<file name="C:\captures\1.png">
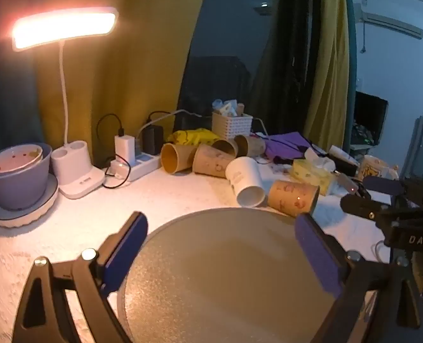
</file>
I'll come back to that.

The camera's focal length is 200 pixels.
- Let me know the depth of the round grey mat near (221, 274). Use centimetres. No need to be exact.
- 22 cm
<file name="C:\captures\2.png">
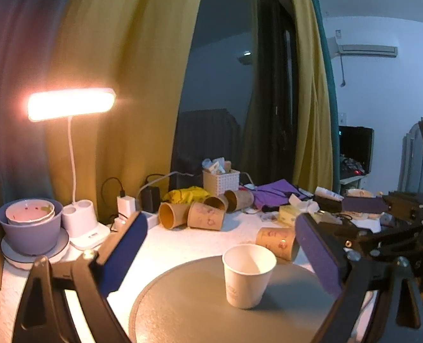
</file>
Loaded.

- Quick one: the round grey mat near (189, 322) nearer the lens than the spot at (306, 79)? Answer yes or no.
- yes
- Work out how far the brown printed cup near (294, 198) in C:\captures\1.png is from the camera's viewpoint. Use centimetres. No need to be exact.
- 31 cm
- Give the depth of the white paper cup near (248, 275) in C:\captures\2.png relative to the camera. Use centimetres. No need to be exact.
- 21 cm
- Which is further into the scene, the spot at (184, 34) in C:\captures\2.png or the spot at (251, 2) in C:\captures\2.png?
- the spot at (251, 2) in C:\captures\2.png
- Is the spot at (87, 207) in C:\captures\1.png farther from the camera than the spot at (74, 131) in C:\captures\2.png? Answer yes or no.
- no
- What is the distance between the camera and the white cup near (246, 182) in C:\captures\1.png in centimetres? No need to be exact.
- 34 cm
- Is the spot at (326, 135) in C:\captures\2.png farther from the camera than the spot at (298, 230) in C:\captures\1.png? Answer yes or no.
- yes
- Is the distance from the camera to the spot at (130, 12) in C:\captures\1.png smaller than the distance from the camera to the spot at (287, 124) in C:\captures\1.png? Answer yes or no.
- yes
